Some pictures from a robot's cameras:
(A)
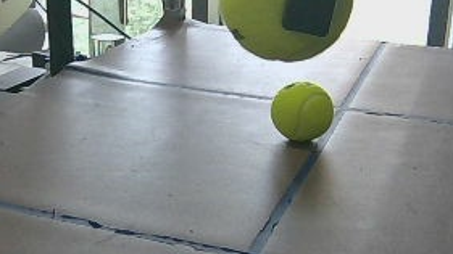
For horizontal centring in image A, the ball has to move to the left.
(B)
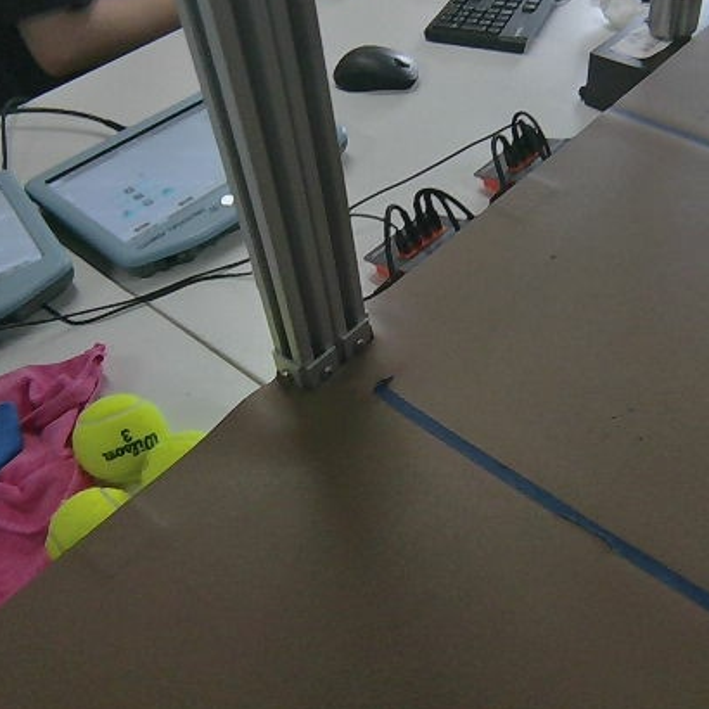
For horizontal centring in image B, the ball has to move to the right.
